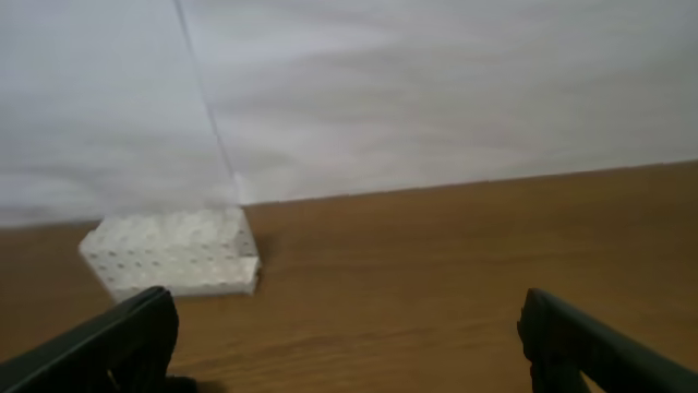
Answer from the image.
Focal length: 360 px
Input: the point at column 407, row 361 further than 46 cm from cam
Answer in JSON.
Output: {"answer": false}
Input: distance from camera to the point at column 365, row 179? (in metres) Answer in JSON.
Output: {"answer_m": 0.580}
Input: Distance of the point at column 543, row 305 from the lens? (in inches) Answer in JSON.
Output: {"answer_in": 3.4}
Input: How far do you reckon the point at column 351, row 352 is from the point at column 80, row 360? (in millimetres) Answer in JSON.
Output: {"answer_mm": 318}
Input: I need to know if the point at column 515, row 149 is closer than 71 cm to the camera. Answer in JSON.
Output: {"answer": true}
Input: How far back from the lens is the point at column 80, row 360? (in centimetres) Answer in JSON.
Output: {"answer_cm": 6.7}
